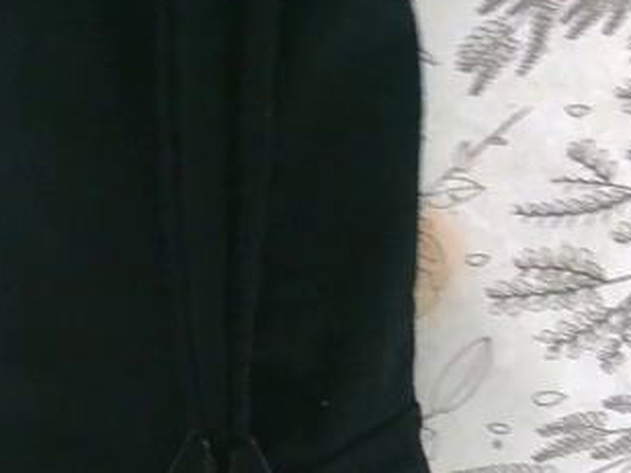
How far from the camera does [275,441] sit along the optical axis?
194mm

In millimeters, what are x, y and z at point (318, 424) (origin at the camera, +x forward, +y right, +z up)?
(195, 0, -42)

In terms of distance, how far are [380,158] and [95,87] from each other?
63 mm

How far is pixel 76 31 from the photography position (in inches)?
7.45

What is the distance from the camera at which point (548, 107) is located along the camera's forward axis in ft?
0.643

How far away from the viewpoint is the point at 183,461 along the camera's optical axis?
125 mm

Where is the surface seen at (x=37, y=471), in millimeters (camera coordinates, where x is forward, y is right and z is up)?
(200, -66, -56)

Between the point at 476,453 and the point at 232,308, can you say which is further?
the point at 476,453

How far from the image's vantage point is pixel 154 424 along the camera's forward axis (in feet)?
0.650

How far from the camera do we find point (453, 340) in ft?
0.667

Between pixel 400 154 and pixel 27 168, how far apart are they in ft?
0.267

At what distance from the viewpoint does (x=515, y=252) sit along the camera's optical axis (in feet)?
0.657

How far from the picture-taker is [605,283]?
20.1 cm

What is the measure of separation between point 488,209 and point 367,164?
0.095 ft

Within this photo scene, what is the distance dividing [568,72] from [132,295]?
0.345 ft

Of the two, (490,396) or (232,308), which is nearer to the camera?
(232,308)

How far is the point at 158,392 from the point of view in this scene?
197 millimetres

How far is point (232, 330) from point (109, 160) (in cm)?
4.7

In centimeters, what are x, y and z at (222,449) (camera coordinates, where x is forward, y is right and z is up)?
(13.5, -1.5, -3.4)

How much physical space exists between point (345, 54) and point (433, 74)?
0.020m

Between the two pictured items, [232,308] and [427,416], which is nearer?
[232,308]
